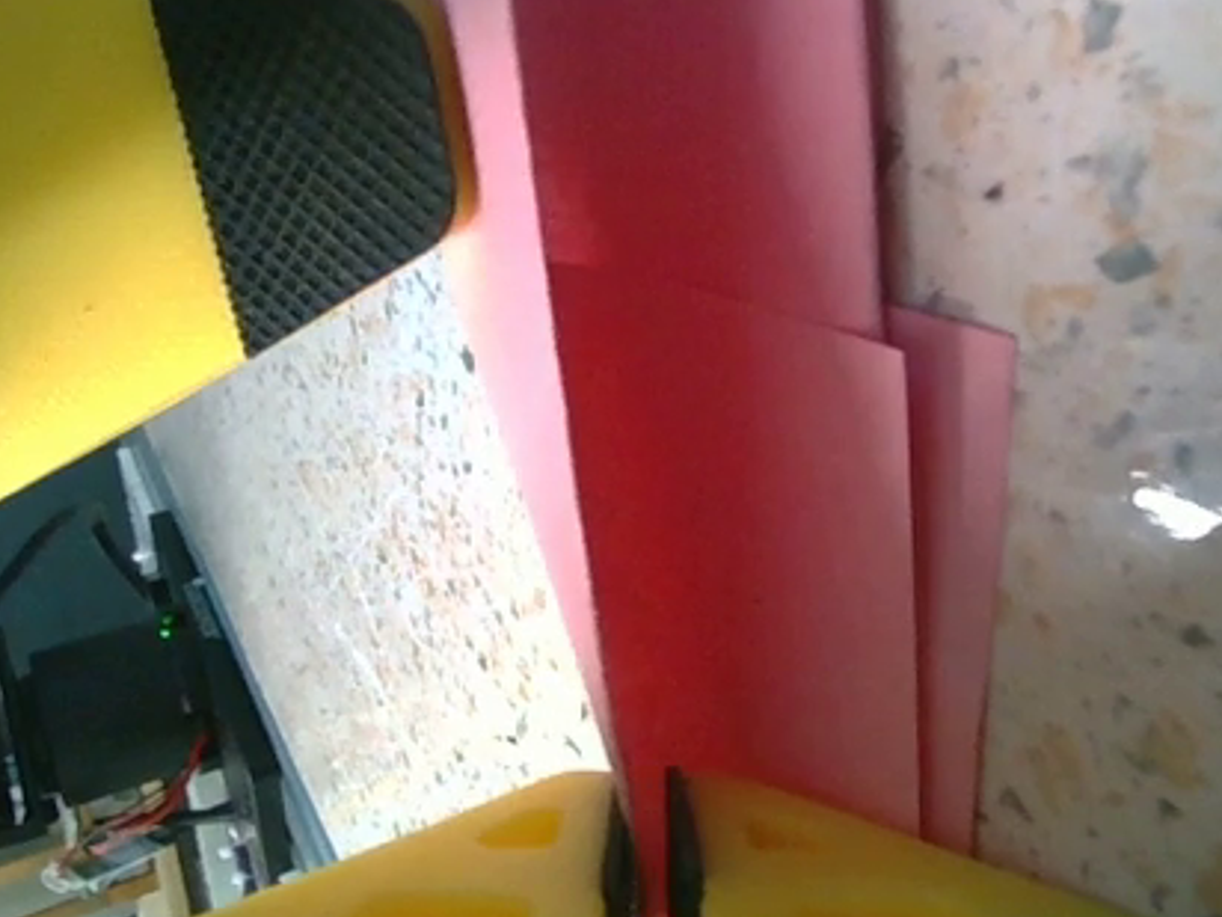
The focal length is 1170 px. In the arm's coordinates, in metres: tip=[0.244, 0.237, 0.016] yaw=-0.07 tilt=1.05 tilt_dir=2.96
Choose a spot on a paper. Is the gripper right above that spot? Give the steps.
Paper: pixel (719, 265)
Going straight down, the gripper lands at: (780, 775)
Offset right in the image ≈ 0.005 m, after correcting for the viewing angle (in raw pixels, the point is left of the landing spot)
Offset up in the image ≈ 0.047 m
Image right, in the arm's axes = (cos(yaw), sin(yaw)) = (cos(-0.07), sin(-0.07)) = (0.998, -0.070)
Image up, in the arm's axes = (-sin(yaw), cos(yaw)) = (0.070, 0.998)
Move = offset right × image right + offset up × image up = 0.005 × (0.998, -0.070) + 0.047 × (0.070, 0.998) = (0.008, 0.047) m
Target = tip + move = (0.244, 0.237) + (0.008, 0.047) = (0.252, 0.284) m
Distance to move = √(0.008² + 0.047²) = 0.048 m
Lined up (within 0.02 m)? 0.048 ≥ 0.02, so no
